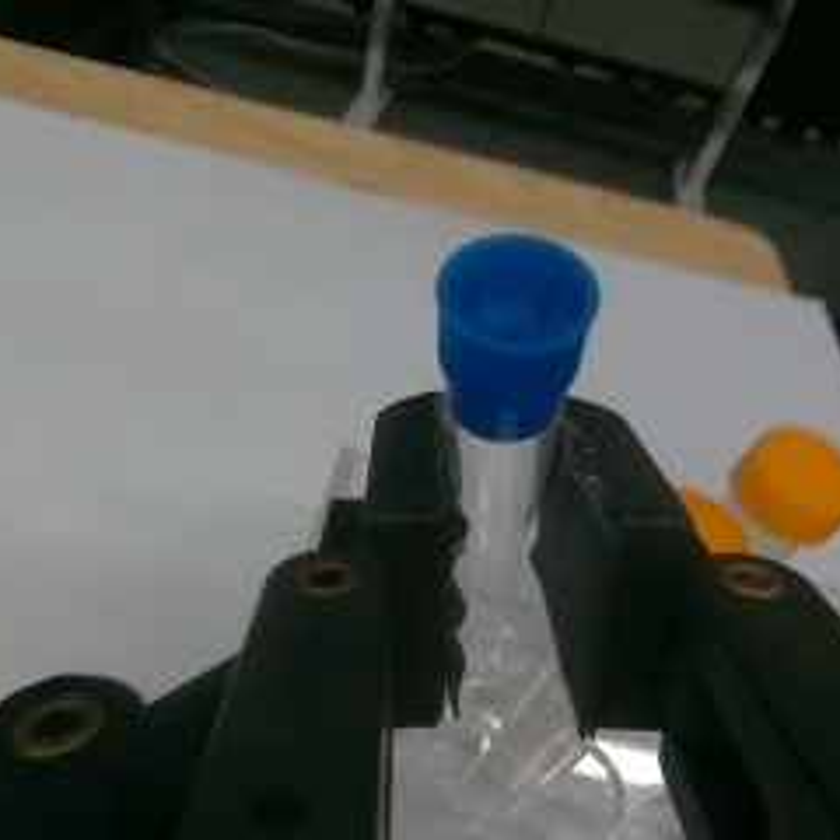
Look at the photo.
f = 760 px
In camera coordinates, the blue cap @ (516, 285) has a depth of 7 centimetres.
